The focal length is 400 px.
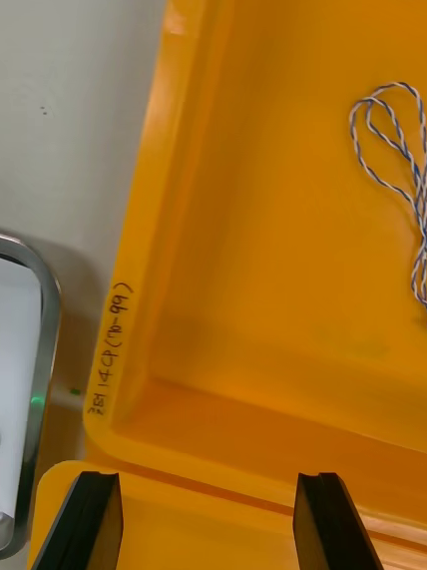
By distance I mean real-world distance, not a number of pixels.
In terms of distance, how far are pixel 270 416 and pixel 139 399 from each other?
92mm

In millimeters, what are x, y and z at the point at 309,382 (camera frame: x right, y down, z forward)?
(66, 67, 270)

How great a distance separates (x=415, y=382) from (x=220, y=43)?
24.4 cm

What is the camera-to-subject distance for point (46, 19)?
22.9cm

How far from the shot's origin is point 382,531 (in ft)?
0.719

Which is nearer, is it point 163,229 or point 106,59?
point 163,229

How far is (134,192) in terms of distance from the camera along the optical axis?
0.183 metres

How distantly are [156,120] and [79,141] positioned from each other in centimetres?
9.2

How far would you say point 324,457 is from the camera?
24.8 cm

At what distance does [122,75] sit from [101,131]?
0.113 feet

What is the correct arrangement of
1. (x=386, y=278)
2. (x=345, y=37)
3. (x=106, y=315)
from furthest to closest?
1. (x=386, y=278)
2. (x=345, y=37)
3. (x=106, y=315)

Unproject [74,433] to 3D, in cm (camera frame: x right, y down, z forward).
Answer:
(-10.7, 11.4, 29.8)

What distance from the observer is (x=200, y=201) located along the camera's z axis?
0.246 m

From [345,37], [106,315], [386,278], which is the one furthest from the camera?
[386,278]

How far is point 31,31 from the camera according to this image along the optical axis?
0.758 ft

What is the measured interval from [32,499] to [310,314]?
0.793 ft

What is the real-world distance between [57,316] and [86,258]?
0.147 feet

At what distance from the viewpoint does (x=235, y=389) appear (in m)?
0.276

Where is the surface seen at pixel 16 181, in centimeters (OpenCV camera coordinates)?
(-12.8, -6.7, 25.4)

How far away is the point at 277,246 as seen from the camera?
0.816ft

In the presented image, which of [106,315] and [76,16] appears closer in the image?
[106,315]

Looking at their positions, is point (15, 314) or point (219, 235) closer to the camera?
point (219, 235)

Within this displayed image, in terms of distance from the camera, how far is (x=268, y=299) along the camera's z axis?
10.14 inches
